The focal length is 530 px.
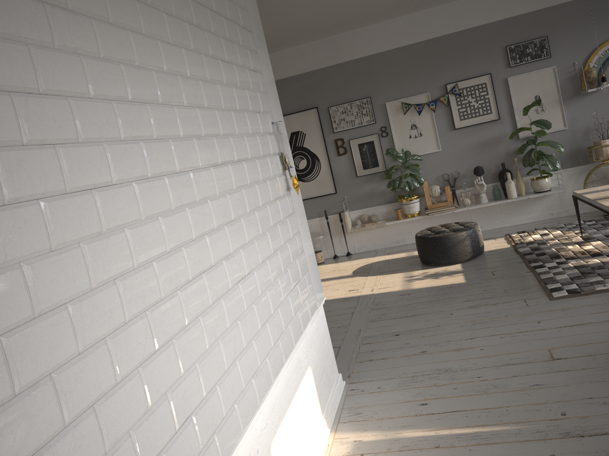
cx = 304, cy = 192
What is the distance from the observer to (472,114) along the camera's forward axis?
6.85m

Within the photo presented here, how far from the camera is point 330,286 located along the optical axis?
19.5 ft

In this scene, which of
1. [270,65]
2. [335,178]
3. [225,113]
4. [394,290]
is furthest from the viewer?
[335,178]

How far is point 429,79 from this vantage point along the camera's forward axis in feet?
22.8

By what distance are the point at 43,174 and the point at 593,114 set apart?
6880 millimetres

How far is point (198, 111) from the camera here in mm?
2074

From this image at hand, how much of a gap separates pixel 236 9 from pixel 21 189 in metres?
1.99

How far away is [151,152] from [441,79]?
588 cm

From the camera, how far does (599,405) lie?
8.46 ft

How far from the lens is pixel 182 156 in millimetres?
1853

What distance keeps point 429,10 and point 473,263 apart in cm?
337

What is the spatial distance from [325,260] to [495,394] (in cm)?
455

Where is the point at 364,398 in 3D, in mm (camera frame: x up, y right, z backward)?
(-1251, 366, -3191)

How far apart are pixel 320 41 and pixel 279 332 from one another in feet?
18.0

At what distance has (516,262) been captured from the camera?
5.25m

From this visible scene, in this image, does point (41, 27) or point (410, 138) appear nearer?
point (41, 27)

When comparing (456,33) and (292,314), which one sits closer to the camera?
(292,314)

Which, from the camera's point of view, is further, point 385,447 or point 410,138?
point 410,138

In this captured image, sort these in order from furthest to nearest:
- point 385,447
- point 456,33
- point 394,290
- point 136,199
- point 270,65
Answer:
point 456,33 → point 394,290 → point 270,65 → point 385,447 → point 136,199

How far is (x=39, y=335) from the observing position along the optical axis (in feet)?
3.53

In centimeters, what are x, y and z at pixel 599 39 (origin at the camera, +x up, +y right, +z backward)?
(187, 361, -644)

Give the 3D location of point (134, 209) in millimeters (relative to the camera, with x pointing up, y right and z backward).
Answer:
(-49, -485, -1497)

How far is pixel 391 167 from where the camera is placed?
6810mm
